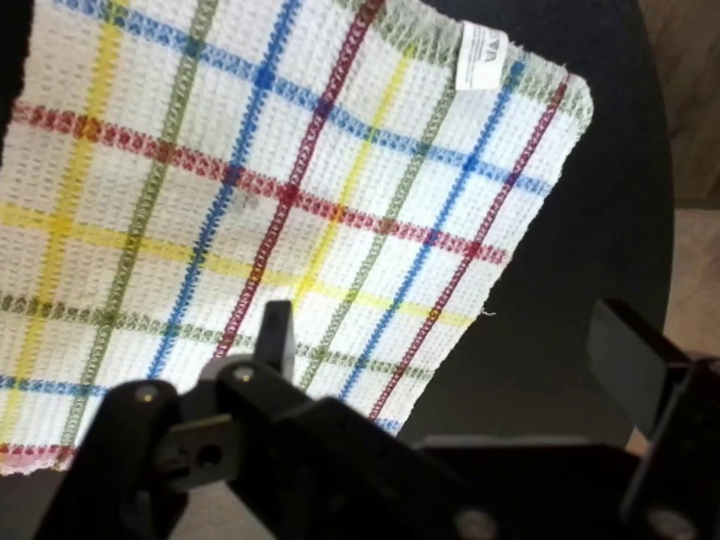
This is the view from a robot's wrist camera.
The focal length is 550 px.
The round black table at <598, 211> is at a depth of three hundred thirty-one millimetres.
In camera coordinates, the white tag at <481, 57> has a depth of two hundred fifty-four millimetres.
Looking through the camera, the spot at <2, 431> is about two hundred sixty-two millimetres away.
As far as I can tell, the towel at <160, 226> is two hundred thirty-nine millimetres from the camera.
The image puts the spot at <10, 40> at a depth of one hundred eighty-nine millimetres.
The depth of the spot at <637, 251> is three hundred sixty-two millimetres.
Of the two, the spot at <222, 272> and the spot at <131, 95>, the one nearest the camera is the spot at <131, 95>.
